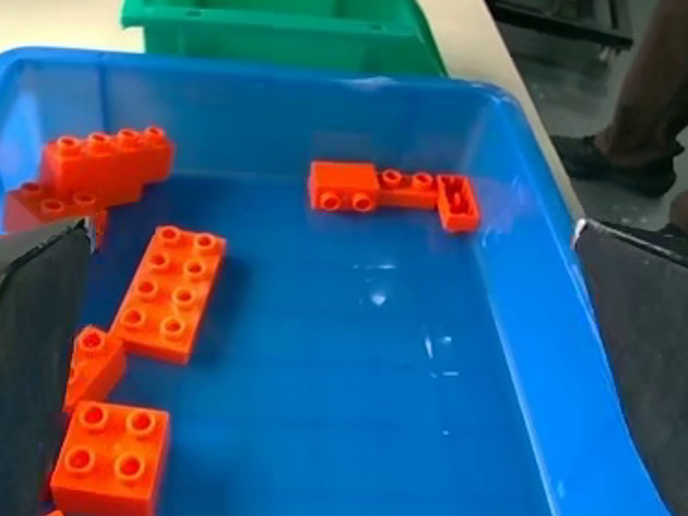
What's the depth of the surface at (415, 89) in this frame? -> 0.321m
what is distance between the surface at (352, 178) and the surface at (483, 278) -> 0.070m
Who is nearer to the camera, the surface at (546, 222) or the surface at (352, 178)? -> The surface at (546, 222)
